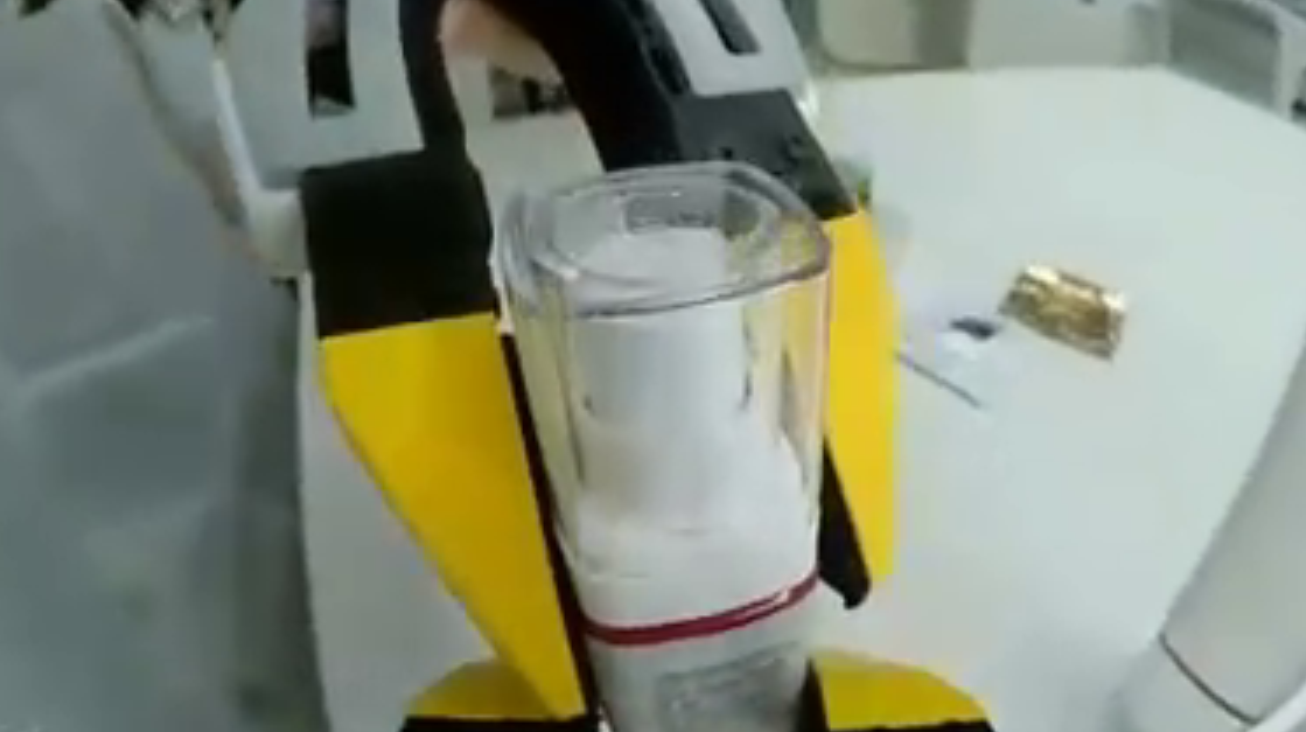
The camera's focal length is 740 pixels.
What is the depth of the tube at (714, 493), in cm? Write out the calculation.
Real span ≈ 2.8 cm
Endpoints: (557, 526), (817, 473)
Apparent span = √((817 - 557)² + (526 - 473)²) = 265 px
Distance from the camera = focal length × real span / apparent span = 740 × 2.8 / 265 = 7.8 cm
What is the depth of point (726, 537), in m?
0.07
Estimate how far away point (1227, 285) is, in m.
0.38
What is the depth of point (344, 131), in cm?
8.2
